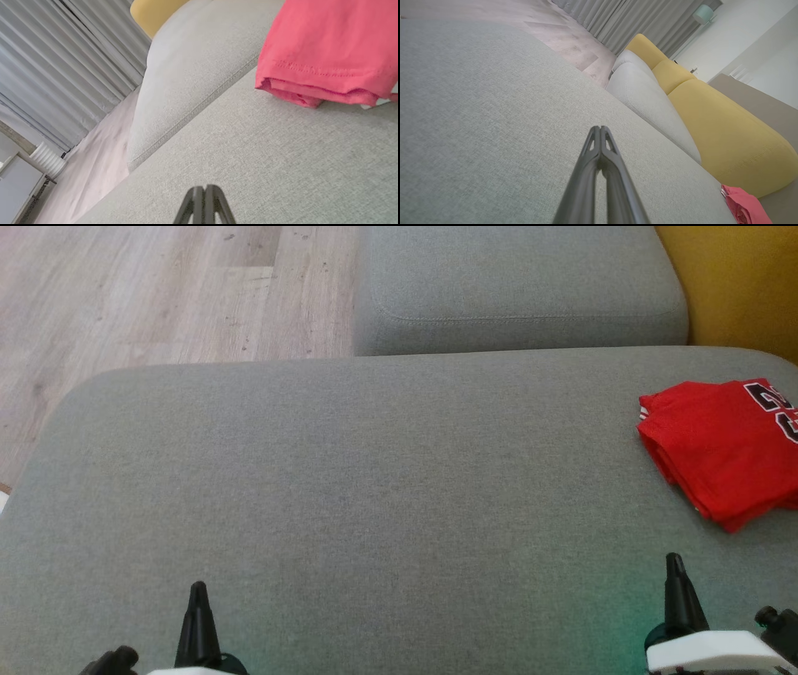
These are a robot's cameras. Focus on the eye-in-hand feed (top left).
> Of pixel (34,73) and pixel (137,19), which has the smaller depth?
Pixel (137,19).
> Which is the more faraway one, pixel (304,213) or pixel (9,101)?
Pixel (9,101).
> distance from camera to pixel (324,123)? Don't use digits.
Twenty-two centimetres.
